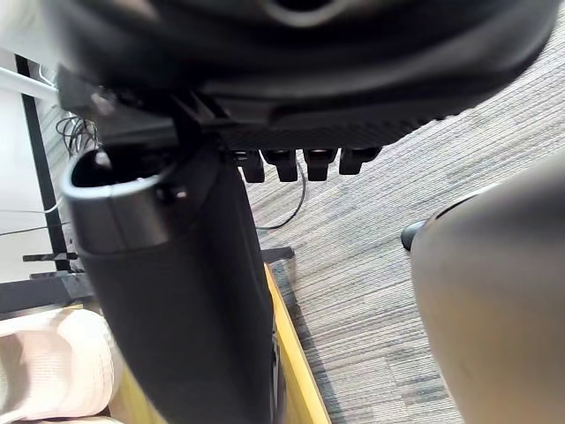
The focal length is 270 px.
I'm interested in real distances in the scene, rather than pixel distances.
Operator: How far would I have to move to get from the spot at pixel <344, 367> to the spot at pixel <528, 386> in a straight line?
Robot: 54.8 cm
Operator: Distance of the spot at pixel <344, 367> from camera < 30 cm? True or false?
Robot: false
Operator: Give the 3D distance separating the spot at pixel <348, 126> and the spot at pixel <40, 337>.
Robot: 28.8 cm
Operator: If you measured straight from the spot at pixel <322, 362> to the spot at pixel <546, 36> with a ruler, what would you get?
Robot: 67.6 cm
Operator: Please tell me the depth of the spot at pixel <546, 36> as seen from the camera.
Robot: 4.4 cm
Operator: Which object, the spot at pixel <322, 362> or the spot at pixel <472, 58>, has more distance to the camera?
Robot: the spot at pixel <322, 362>
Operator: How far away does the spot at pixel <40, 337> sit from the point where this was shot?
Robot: 21.1 cm
